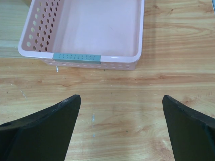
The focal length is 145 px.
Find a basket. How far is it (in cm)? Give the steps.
Pixel: (139, 40)
Edge pixels: (22, 30), (142, 35)
Size in the image = sqrt((142 - 22)^2 + (35 - 30)^2) = 120 px
True size: about 20.7 cm
Depth = focal length * true size / size in the image = 145 * 20.7 / 120 = 25.0 cm
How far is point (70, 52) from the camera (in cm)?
32.6
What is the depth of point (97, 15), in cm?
35.0
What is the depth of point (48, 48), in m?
0.312
